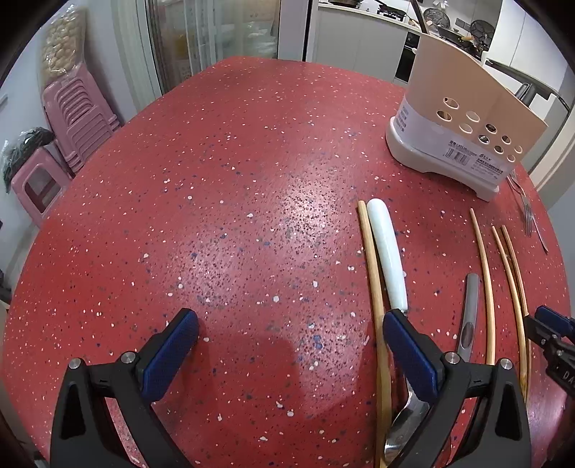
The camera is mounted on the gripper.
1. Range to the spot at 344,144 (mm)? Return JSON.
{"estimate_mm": 194}
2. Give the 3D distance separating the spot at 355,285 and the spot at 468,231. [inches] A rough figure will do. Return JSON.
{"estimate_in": 5}
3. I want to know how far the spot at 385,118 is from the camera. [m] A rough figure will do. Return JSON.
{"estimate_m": 0.24}
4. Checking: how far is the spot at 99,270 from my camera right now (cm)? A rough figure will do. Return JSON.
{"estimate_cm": 12}
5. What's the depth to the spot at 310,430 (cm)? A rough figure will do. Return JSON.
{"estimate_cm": 9}
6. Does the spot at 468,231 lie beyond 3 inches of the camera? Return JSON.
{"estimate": true}
